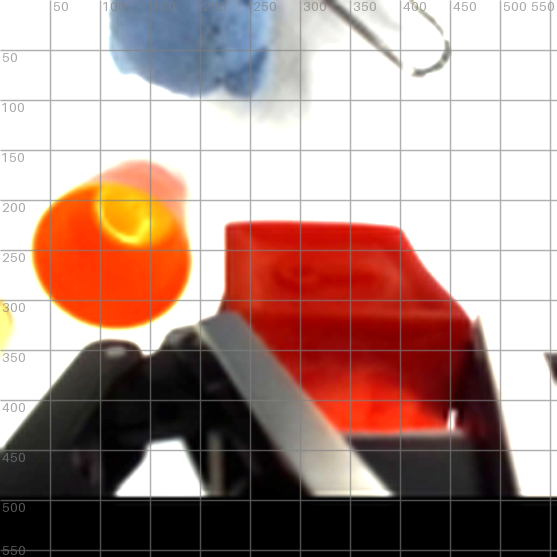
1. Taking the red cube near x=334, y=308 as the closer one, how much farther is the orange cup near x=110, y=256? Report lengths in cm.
approx. 17.9 cm
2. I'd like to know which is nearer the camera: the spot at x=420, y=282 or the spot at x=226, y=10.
the spot at x=420, y=282
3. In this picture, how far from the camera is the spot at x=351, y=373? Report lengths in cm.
approx. 12.3 cm
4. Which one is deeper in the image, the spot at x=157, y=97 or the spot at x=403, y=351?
the spot at x=157, y=97
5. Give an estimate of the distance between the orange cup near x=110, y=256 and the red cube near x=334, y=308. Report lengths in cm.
approx. 21.2 cm
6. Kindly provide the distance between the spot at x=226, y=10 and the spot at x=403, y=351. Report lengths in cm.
approx. 14.2 cm
